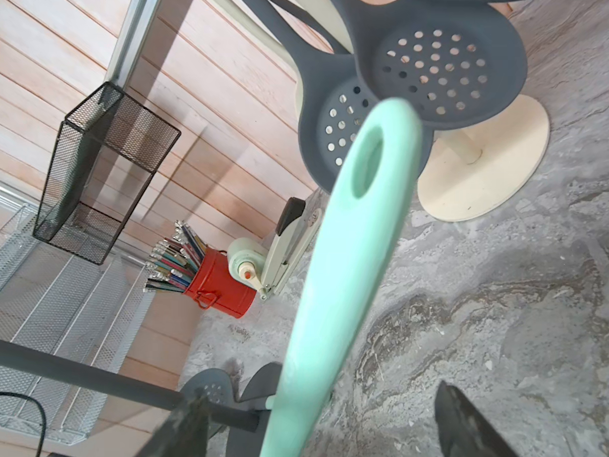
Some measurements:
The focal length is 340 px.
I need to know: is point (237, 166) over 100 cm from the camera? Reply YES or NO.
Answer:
NO
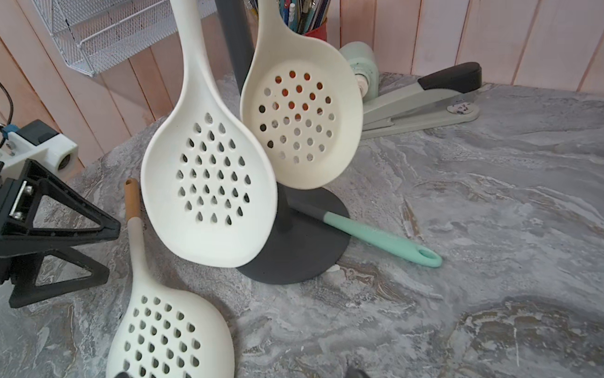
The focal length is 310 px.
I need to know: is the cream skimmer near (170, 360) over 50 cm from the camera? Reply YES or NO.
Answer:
NO
